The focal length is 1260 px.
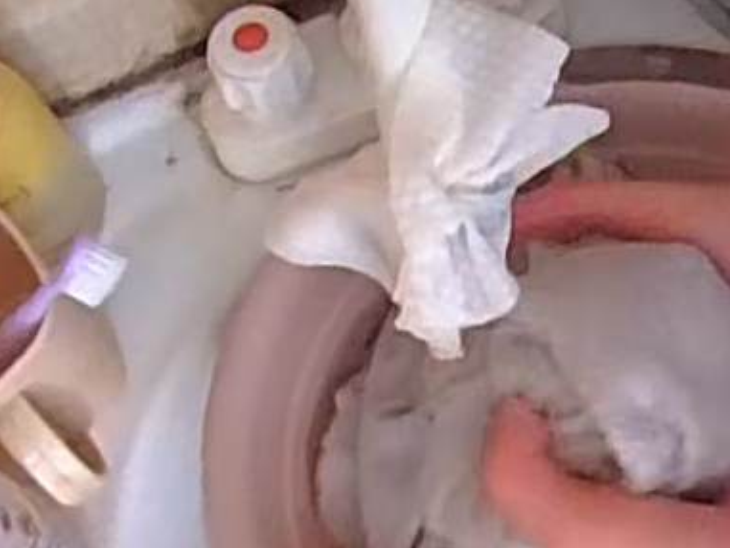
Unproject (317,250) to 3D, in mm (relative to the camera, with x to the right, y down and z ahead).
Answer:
(-12, -6, 323)

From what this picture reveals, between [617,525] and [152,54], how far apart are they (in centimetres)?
31.0

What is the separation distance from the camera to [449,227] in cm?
28.7

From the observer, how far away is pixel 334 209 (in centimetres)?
30.7

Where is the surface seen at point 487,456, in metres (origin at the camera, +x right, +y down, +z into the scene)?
(0.038, 0.056, 0.390)

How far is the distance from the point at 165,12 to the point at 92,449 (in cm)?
18.7

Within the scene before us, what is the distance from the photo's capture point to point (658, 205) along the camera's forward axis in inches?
16.27

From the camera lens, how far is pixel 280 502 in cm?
50.8

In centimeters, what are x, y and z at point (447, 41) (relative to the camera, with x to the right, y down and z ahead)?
(1.9, -5.4, 29.0)

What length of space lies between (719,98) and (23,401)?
299 mm

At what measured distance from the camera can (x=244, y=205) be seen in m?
0.559

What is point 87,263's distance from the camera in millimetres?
391

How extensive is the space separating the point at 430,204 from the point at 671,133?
280 mm

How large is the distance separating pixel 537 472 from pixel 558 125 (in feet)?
0.394

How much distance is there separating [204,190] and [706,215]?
0.783 feet

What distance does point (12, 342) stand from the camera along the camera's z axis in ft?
1.421

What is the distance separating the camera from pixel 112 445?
1.680 ft

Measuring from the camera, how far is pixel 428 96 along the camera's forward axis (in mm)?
287
